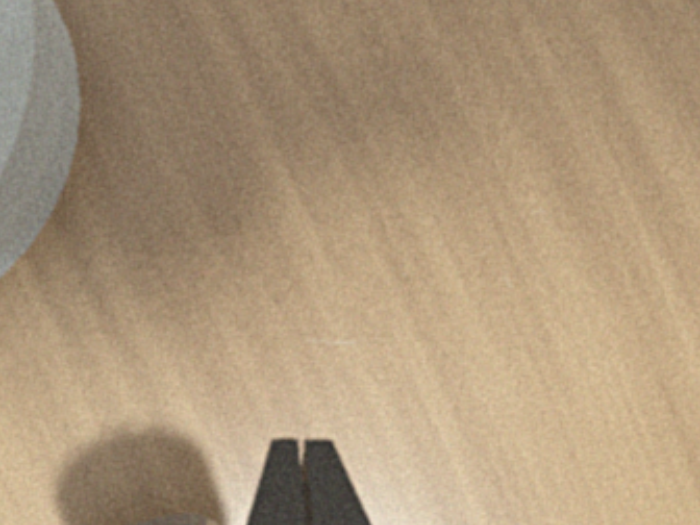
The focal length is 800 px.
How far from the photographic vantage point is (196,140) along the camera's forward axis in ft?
0.604

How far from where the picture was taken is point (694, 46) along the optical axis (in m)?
0.206

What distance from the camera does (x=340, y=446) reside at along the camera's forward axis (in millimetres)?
187

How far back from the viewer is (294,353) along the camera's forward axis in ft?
0.610

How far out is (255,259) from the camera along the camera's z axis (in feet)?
0.608
